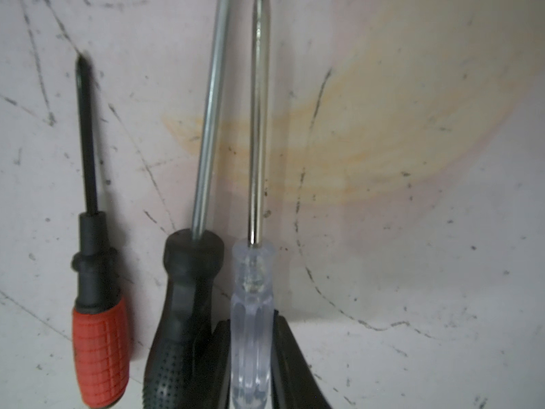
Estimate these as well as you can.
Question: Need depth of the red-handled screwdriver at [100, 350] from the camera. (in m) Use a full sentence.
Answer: Looking through the camera, the red-handled screwdriver at [100, 350] is about 0.079 m away.

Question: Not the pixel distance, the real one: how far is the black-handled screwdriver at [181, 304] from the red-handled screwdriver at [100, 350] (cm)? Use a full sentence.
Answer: The 3D distance between the black-handled screwdriver at [181, 304] and the red-handled screwdriver at [100, 350] comes to 3.8 cm.

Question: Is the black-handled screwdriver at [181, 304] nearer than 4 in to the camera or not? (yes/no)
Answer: yes

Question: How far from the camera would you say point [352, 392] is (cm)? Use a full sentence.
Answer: Measured from the camera, point [352, 392] is 11.8 cm away.

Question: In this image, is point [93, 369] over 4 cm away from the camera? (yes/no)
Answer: yes

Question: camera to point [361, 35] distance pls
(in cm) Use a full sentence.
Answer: From the lens, point [361, 35] is about 7.6 cm away.

